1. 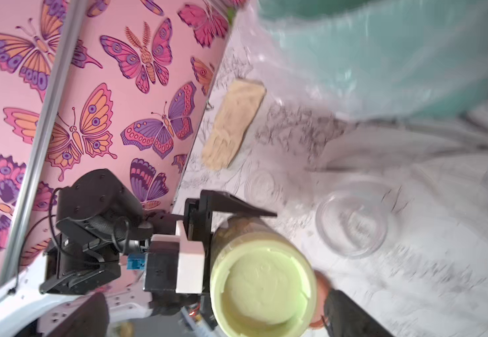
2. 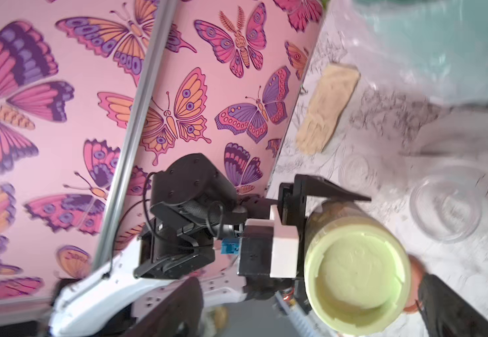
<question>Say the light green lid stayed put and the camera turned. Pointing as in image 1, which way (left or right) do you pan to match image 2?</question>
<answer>left</answer>
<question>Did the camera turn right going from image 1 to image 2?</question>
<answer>no</answer>
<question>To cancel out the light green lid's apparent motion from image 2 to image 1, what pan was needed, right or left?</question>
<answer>left</answer>
